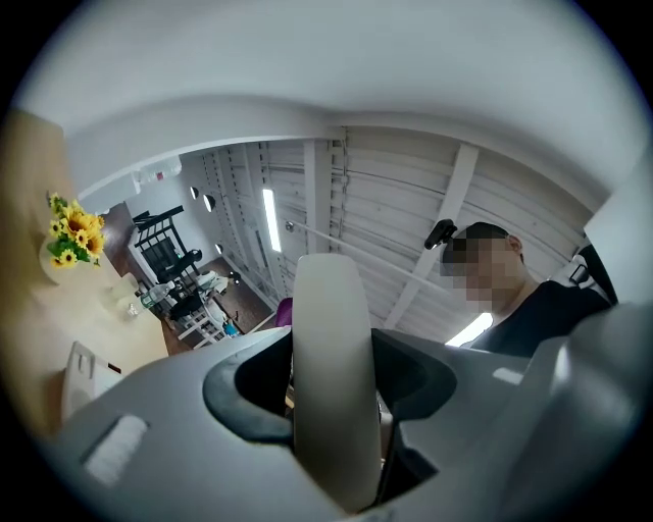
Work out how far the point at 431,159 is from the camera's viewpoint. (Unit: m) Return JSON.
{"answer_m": 1.25}
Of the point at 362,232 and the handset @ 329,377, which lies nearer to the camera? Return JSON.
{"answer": "handset @ 329,377"}
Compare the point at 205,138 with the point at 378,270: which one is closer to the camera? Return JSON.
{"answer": "point at 205,138"}
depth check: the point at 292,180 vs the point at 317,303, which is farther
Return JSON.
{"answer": "point at 292,180"}
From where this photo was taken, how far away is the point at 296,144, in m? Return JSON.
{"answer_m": 2.17}
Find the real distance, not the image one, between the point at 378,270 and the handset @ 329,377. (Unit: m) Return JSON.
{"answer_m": 2.43}
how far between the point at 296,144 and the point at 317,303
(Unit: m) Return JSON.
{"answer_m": 2.84}
